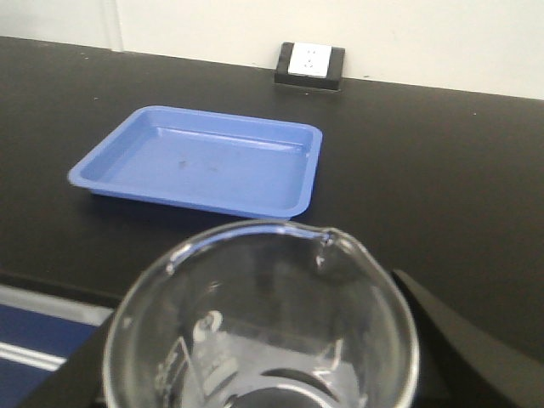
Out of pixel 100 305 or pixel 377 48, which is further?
pixel 377 48

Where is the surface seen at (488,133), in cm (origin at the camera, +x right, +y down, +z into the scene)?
(40.4, -10.4, 79.2)

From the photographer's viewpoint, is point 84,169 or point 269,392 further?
point 84,169

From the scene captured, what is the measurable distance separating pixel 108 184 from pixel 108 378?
0.509 meters

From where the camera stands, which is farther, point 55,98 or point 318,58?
point 318,58

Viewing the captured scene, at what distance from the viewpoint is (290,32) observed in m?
0.981

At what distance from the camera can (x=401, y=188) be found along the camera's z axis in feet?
2.065

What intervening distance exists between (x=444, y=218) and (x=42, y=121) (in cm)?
69.1

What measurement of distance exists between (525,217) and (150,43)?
91.2 cm

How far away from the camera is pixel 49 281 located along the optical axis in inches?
18.07

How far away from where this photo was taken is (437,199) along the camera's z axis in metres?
0.609

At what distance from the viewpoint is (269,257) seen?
0.379ft

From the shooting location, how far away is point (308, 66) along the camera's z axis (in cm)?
94.7

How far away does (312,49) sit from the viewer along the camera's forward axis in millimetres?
965

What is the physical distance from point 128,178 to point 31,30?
2.546 feet

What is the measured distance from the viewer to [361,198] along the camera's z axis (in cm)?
60.2

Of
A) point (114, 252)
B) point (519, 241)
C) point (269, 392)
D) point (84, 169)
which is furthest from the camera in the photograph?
point (84, 169)

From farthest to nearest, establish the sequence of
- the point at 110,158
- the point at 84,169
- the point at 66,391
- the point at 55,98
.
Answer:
the point at 55,98 → the point at 110,158 → the point at 84,169 → the point at 66,391

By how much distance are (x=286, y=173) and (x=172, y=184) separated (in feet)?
0.569

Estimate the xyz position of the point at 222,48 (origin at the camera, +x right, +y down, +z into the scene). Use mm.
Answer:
(-122, -346, 1037)

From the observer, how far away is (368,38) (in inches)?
37.52

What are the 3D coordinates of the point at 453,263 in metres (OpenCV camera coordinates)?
(0.214, 0.088, 0.500)

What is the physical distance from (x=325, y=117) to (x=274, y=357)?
0.738 metres
